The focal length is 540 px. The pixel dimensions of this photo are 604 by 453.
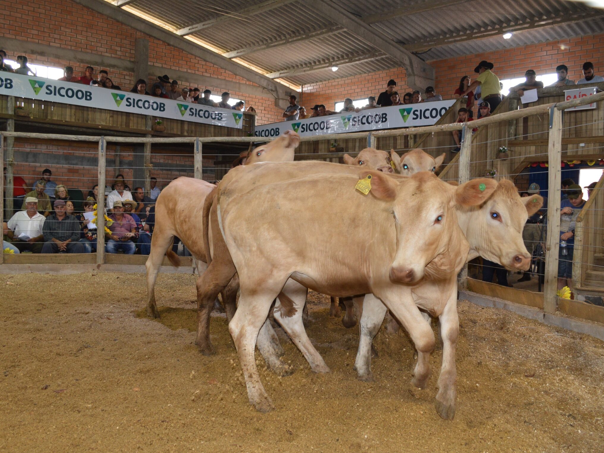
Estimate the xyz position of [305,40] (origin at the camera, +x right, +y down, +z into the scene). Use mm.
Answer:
(133, -6278, 18143)

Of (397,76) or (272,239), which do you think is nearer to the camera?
(272,239)

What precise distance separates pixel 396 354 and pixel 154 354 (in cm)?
206

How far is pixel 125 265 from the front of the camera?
31.1 ft

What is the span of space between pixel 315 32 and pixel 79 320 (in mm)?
13866

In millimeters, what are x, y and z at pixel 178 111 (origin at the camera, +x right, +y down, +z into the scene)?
(-3585, -3356, 15677)

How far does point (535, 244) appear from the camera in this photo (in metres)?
7.68

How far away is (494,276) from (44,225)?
7.57 meters

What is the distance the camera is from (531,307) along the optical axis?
570 cm

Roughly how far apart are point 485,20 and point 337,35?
15.2ft

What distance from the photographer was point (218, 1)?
16.7m

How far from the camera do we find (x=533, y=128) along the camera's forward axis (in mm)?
9559

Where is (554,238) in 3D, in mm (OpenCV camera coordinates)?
(2511, 123, 5310)

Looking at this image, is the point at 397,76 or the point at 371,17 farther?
the point at 397,76

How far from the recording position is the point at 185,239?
587cm

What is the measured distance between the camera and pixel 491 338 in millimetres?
4853

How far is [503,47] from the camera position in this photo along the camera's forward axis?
693 inches

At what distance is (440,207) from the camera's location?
3.24 meters

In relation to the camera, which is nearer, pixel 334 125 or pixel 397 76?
pixel 334 125

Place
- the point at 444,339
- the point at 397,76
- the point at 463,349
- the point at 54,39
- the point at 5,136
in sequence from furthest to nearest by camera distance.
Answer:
1. the point at 397,76
2. the point at 54,39
3. the point at 5,136
4. the point at 463,349
5. the point at 444,339

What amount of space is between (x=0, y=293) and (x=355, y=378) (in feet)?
17.6

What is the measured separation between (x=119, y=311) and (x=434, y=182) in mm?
4357

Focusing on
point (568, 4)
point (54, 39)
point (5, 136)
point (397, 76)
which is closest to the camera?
point (5, 136)
